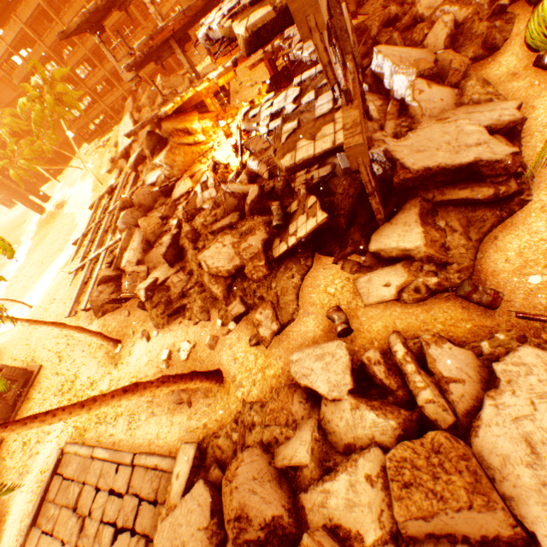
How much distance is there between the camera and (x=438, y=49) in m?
12.1

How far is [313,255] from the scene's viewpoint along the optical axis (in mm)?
10641

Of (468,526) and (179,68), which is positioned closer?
(468,526)

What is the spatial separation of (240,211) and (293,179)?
9.20ft

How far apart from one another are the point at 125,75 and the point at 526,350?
87.5 feet

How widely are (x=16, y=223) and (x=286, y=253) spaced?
71556mm

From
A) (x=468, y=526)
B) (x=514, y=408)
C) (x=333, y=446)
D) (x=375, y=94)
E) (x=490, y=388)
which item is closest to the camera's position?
(x=468, y=526)

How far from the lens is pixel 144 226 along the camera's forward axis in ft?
55.0

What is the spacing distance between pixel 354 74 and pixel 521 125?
19.2 feet

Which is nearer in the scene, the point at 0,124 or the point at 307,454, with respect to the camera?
the point at 307,454

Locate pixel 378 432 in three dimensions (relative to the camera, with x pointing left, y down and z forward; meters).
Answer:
(-2.27, 3.46, 5.94)

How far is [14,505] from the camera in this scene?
41.9 ft

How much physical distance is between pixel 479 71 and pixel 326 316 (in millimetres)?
12289

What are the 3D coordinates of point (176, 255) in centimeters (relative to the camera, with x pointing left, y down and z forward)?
(493, -93, 1390)

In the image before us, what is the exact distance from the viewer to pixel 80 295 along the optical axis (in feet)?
69.6

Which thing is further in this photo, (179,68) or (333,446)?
(179,68)

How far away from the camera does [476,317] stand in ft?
24.3

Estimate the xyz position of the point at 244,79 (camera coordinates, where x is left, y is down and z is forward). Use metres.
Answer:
(2.56, -16.86, 23.72)

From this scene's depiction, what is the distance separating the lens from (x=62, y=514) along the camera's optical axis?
34.1ft

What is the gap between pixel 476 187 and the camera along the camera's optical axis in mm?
7918

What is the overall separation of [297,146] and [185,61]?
54.3 ft

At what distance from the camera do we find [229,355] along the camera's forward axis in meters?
10.1

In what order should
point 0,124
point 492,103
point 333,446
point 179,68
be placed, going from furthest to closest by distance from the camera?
point 0,124 → point 179,68 → point 492,103 → point 333,446
